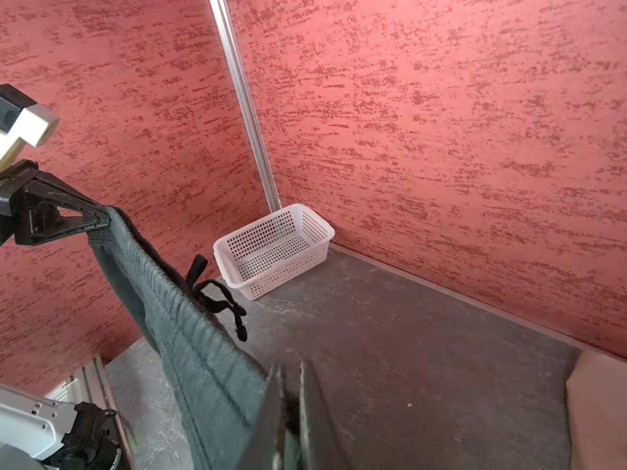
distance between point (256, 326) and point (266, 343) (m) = 0.063
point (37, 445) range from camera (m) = 0.369
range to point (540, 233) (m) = 0.523
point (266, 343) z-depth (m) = 0.668
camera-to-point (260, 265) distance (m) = 0.900
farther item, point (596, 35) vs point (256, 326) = point (256, 326)
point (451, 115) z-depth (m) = 0.506
